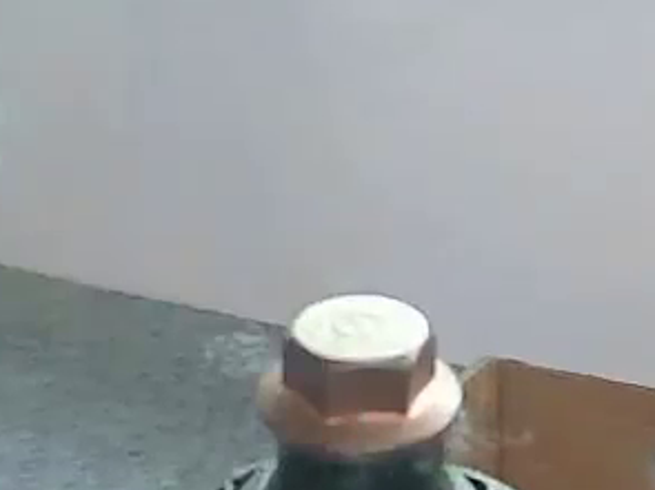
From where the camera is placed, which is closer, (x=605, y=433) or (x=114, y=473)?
(x=605, y=433)

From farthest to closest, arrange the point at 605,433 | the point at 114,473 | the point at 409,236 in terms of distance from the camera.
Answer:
the point at 409,236, the point at 114,473, the point at 605,433

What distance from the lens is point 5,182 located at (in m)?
0.718

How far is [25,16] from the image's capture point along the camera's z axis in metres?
0.662

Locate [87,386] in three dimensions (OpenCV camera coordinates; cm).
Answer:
(-12.3, 7.4, 54.3)

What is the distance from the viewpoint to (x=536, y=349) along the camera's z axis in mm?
523

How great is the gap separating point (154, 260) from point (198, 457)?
0.721 ft

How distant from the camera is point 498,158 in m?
0.502

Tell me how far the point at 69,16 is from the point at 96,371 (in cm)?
22.0

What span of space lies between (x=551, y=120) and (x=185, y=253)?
0.264 meters

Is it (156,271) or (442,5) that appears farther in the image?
(156,271)

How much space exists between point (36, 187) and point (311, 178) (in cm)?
22.2

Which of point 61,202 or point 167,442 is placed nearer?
point 167,442

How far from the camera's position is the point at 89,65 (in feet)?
2.108

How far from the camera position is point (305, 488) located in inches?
4.26

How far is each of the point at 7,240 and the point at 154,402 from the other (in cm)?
26.2

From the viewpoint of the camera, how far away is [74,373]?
55.9 cm

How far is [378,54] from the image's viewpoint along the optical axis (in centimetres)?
52.6

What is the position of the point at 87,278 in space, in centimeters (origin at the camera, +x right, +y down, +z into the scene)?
(-15.7, 2.3, 70.0)

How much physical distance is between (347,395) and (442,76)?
1.385ft

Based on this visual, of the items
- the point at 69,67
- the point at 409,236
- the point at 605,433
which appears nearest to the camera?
the point at 605,433

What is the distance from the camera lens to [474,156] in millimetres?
511

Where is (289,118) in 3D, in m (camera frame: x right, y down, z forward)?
(-0.020, -0.070, 0.569)
